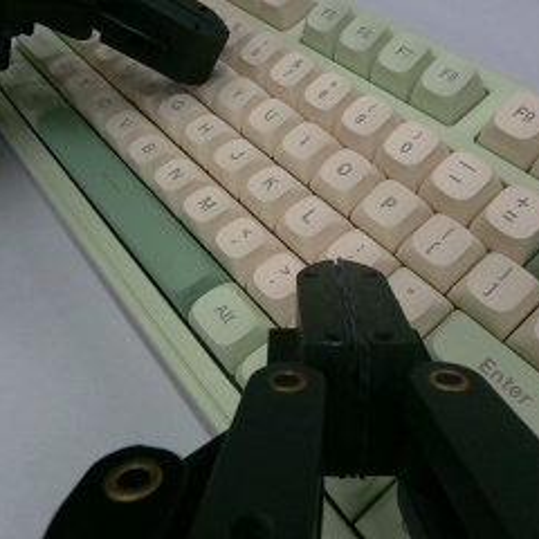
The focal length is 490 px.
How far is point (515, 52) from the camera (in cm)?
21.0
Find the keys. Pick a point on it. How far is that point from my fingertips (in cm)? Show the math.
Where the fingertips would meet: at (332, 297), depth ≈ 11.2 cm
Keys: at (380, 207), depth ≈ 14.1 cm
Forward = object depth - fingertip depth = 14.1 - 11.2 = 2.9 cm
Right of the fingertips ≈ 1.6 cm
Down from the fingertips ≈ -2.4 cm
Total distance = √(forward² + right² + down²) = √(2.9² + 1.6² + (-2.4)²) = 4.1 cm
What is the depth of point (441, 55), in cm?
16.1
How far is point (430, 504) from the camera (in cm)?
6.3
